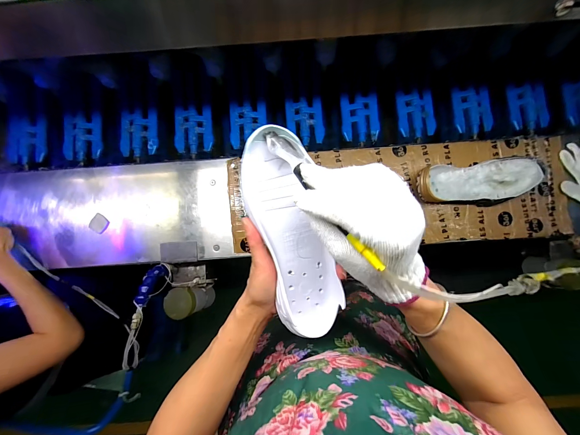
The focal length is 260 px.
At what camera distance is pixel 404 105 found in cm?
66.6

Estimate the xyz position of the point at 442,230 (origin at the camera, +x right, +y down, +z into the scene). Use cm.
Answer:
(35.7, 2.9, 61.7)

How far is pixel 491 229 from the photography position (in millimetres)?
619

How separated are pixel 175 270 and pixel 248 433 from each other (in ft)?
1.796

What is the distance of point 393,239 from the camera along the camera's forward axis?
0.644 ft

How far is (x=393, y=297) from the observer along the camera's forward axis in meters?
0.255

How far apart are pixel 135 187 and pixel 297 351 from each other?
526 mm

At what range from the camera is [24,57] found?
612 millimetres

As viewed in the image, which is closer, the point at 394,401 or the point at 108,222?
the point at 394,401

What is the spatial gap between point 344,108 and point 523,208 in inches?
19.27

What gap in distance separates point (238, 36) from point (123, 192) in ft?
1.526

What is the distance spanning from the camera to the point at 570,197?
0.617 metres

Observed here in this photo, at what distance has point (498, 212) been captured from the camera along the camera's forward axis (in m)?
0.625

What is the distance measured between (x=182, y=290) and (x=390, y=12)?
0.801 meters

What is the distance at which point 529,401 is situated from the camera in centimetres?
27.0

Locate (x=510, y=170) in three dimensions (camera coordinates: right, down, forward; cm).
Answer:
(49.2, -10.5, 58.7)

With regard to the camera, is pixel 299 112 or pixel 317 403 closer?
pixel 317 403

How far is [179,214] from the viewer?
0.623 meters

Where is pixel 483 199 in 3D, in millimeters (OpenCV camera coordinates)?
(433, -41, 588)

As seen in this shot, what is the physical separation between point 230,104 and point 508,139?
67.9 centimetres

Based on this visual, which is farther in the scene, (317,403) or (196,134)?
(196,134)
